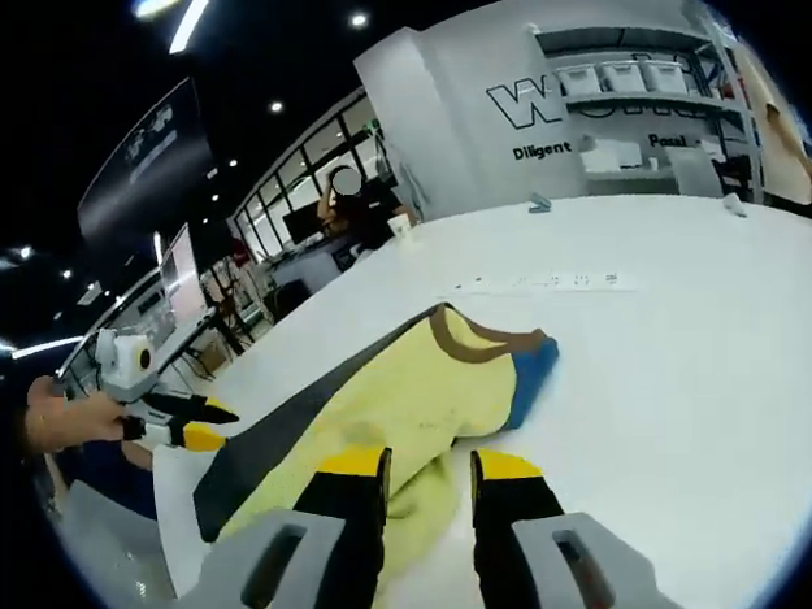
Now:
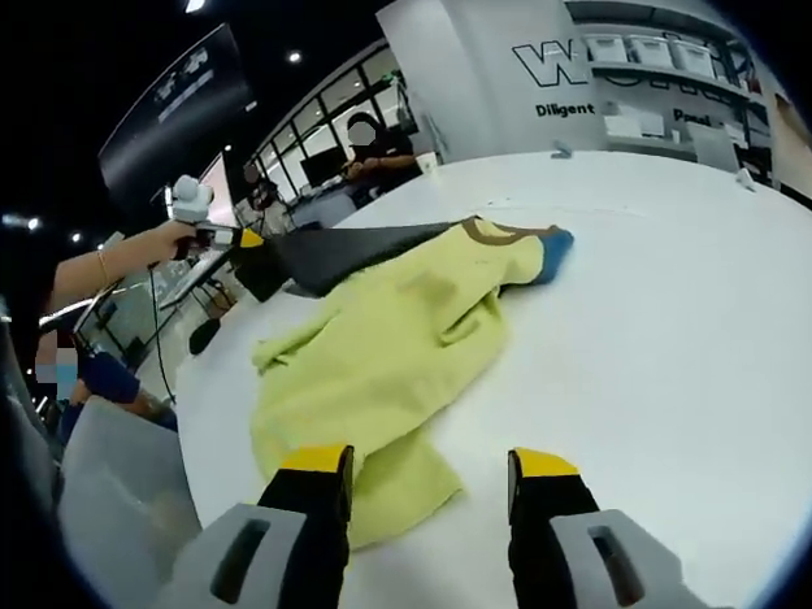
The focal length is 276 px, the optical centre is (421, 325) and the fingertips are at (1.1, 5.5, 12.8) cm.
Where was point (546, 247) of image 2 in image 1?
[519, 375]
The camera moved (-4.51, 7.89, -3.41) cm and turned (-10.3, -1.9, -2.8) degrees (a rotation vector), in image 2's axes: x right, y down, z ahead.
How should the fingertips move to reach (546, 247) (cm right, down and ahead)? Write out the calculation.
Same point in image 1: (519, 375)
Lens distortion: too large to triangulate
Depth ≈ 24.4 cm
Right of the camera ≈ 12.3 cm
Down from the camera ≈ -7.8 cm
Offset = (right, down, depth) − fingertips = (12.3, -7.8, 24.4) − (1.1, 5.5, 12.8) = (11.2, -13.3, 11.6) cm
Is that point where the fingertips would close? no
